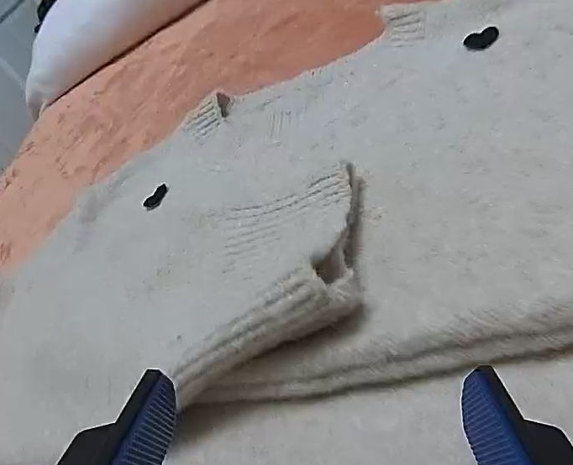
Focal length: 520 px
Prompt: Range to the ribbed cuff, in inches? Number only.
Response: 7.3

